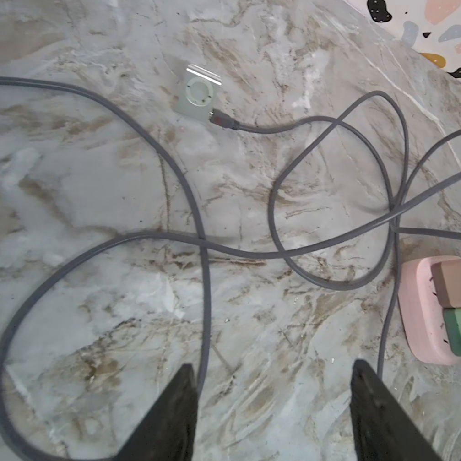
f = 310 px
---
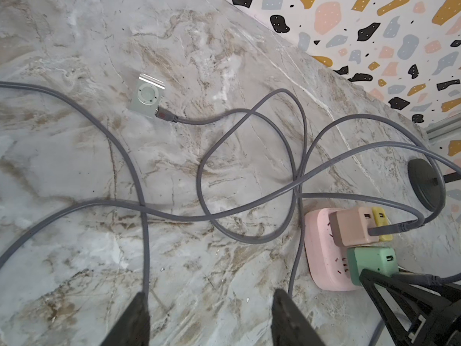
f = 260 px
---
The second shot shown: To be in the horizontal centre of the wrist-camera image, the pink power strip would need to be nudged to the left.
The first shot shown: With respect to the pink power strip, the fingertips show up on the left side of the frame.
